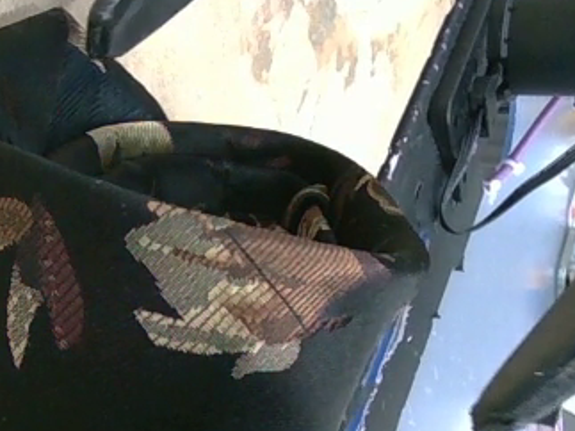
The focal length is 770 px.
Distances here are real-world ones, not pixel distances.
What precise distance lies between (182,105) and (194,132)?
0.050 m

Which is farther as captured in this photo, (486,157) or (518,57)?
(486,157)

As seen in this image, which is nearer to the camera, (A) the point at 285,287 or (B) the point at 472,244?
(A) the point at 285,287

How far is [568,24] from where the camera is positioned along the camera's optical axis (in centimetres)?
41.8

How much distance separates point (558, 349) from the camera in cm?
11.9

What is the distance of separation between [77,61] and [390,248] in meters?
0.070

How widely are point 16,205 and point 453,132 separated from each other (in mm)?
338

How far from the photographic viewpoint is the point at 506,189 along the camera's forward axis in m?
0.555

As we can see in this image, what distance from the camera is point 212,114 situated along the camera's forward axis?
0.708 feet

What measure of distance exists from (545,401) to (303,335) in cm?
5.8

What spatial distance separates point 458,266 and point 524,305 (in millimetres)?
267

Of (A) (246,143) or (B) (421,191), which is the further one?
(B) (421,191)

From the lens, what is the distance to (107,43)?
0.129 m

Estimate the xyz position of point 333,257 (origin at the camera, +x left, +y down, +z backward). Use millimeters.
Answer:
(-4, 4, -77)

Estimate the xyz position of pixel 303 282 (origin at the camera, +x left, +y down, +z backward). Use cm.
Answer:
(-0.1, 0.7, -7.6)

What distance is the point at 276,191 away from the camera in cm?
16.0

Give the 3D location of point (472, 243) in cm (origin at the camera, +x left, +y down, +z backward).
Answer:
(-11.3, 1.8, -48.4)

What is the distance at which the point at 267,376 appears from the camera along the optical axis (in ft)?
0.257

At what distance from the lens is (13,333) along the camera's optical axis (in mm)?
80

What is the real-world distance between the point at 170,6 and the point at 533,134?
1.659ft

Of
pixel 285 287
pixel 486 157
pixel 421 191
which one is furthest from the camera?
pixel 486 157

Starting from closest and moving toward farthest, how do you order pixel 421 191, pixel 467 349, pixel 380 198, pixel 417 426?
pixel 380 198 < pixel 421 191 < pixel 417 426 < pixel 467 349

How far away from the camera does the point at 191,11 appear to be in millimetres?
201
